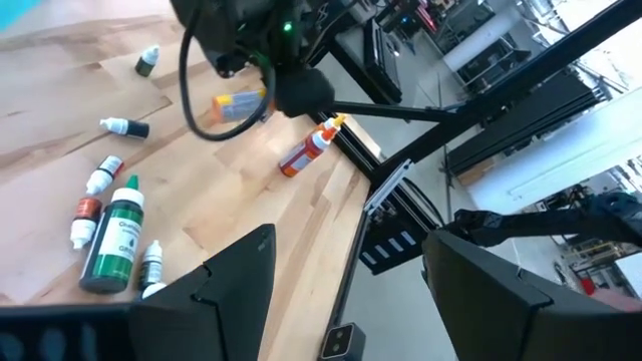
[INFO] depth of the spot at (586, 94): 306.6 cm.
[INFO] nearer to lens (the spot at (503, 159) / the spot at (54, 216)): The spot at (54, 216).
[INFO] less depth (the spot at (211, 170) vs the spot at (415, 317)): The spot at (211, 170).
